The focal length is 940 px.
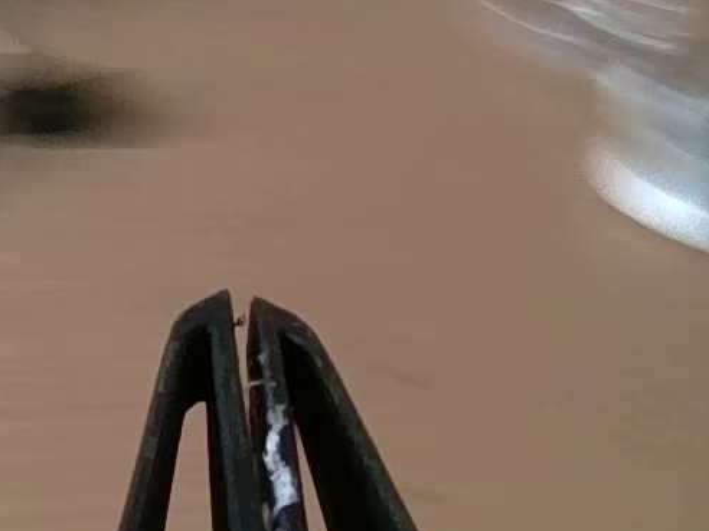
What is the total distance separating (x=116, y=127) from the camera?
405 millimetres

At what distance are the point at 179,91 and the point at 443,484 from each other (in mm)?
210

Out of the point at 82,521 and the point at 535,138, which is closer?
the point at 82,521

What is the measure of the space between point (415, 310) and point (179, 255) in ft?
0.32

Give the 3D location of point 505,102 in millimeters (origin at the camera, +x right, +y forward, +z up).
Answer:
(66, 464, 74)

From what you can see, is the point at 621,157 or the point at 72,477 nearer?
the point at 72,477

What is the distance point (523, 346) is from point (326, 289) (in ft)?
0.26

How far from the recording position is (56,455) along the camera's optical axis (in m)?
0.31

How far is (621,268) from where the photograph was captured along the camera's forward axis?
0.42 meters

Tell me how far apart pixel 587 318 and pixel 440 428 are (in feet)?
0.28

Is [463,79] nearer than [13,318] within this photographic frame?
No

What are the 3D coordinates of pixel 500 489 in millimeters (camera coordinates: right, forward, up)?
(50, 343, -81)

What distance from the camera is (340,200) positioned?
40.8cm

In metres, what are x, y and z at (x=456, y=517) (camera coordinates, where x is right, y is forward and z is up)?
(0.034, 0.332, -0.088)

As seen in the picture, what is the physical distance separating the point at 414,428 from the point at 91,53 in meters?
0.23

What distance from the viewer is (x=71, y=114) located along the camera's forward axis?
40.4cm

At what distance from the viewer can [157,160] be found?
0.40 meters

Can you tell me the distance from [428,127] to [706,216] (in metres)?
0.12

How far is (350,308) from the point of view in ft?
1.23

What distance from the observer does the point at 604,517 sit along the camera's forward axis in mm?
346

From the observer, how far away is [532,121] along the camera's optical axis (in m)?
0.46
